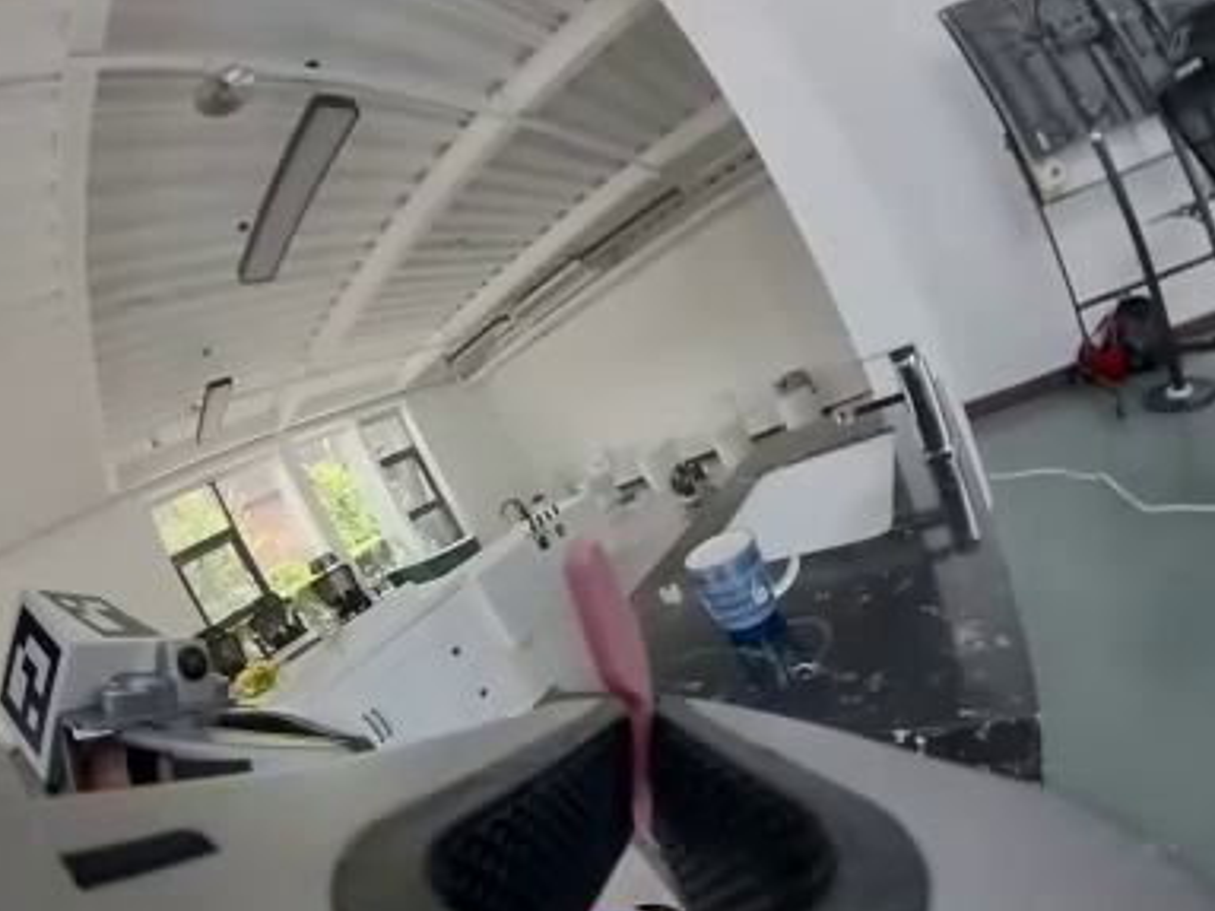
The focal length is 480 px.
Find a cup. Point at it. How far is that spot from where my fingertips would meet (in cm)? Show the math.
Where the fingertips would meet: at (611, 698), depth ≈ 10.7 cm
Cup: at (731, 576), depth ≈ 45.1 cm
Forward = object depth - fingertip depth = 45.1 - 10.7 = 34.4 cm
Right of the fingertips ≈ 9.3 cm
Down from the fingertips ≈ 4.6 cm
Straight-line distance = √(forward² + right² + down²) = √(34.4² + 9.3² + 4.6²) = 35.9 cm
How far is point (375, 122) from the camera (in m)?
1.847
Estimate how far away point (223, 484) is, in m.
4.220
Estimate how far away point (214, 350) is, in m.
2.755
